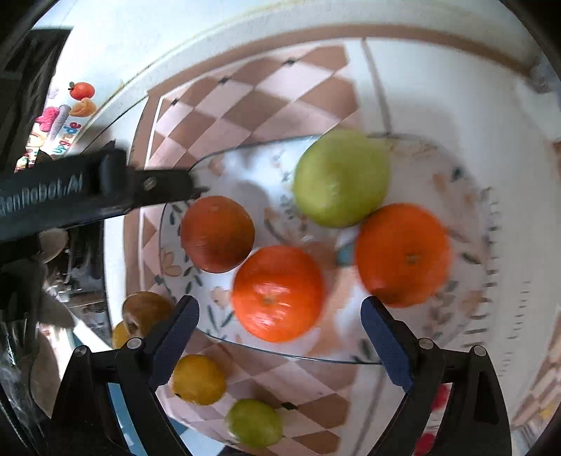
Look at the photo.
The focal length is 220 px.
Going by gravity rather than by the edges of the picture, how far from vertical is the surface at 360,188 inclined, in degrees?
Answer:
65
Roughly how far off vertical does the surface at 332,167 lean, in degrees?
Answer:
80
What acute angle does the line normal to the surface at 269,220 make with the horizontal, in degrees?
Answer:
88
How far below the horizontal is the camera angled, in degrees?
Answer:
70
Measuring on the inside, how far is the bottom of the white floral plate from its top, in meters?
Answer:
0.02
